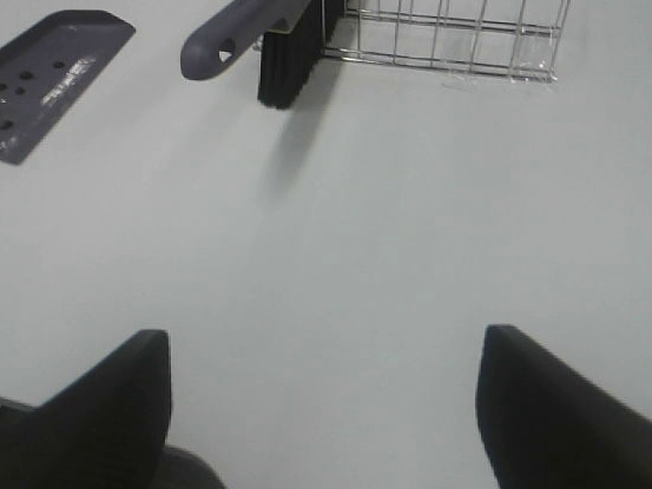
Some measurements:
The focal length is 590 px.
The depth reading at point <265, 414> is 35.9 cm.
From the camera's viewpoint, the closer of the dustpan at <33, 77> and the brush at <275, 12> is the brush.
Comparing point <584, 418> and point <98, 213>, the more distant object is point <98, 213>.
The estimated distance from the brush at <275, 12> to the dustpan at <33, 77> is 29.9 cm.
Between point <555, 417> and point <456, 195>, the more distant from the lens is point <456, 195>.
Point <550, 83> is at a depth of 54.8 cm.
